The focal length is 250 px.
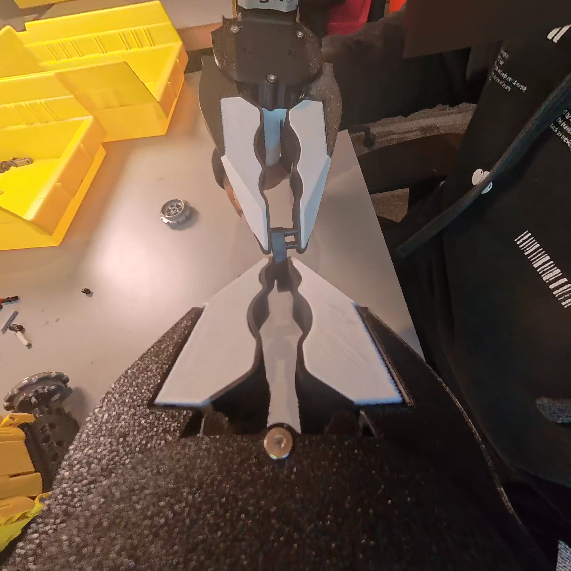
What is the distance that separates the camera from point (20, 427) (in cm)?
18.1

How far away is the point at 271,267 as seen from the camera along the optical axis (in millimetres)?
126

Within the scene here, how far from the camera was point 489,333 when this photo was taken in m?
0.16

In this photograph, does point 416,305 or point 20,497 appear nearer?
point 20,497

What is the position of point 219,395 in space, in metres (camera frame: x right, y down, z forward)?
(-0.017, 0.029, 0.065)

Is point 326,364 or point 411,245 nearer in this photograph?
point 326,364

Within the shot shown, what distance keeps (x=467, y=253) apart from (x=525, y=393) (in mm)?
95

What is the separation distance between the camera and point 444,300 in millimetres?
201

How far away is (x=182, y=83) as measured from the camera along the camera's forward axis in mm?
485

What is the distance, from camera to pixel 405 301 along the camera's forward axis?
0.801ft

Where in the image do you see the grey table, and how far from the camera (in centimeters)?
(118,278), 28.4 centimeters

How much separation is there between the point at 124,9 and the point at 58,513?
66.4cm

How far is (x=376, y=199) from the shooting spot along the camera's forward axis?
1189 mm

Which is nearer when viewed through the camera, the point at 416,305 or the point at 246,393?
the point at 246,393

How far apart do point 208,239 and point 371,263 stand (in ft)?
0.62

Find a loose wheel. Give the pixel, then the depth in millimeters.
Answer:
[175, 211], 310 millimeters

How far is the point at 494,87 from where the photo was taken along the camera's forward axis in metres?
0.17

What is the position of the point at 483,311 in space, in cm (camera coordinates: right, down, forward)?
(13.1, 1.7, 16.4)

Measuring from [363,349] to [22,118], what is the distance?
55.9 centimetres
